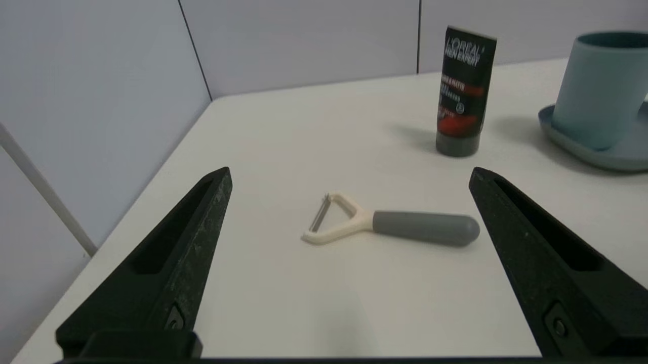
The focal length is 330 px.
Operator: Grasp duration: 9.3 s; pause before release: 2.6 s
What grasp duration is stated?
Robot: The stated grasp duration is 9.3 s.
Operator: Using depth, how far is the point at x=271, y=55 from the black tube near x=465, y=91?
Robot: around 39.4 cm
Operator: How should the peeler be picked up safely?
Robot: By its handle, avoiding the blade.
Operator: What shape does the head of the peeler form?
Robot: The head of the peeler forms a Y shape.
Operator: 100 cm: is the point at x=271, y=55 farther than that from the camera? Return a boolean.
Robot: false
Operator: What's the depth to the teal tumbler near x=599, y=91?
Robot: around 30.6 cm
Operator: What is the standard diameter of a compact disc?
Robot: A standard compact disc is 12 centimetres in diameter.
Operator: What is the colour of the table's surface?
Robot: The table's surface is off-white.
